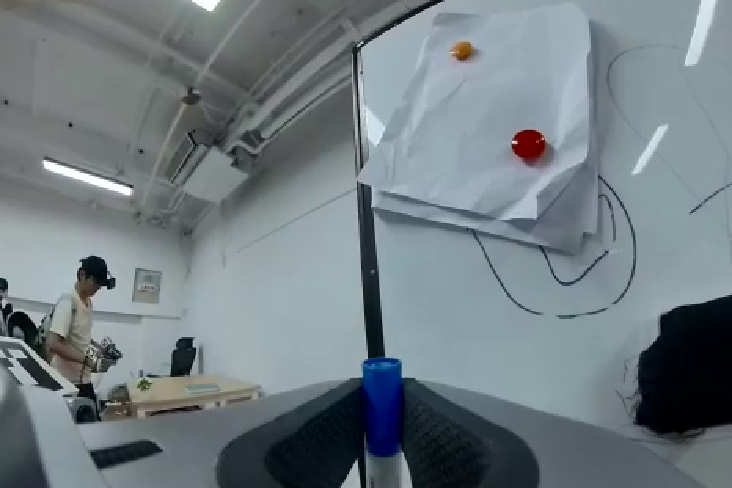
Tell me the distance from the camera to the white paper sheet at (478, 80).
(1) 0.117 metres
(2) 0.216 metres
(2) 0.216 metres
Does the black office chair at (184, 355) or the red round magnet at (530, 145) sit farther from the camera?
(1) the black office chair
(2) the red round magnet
(1) the black office chair
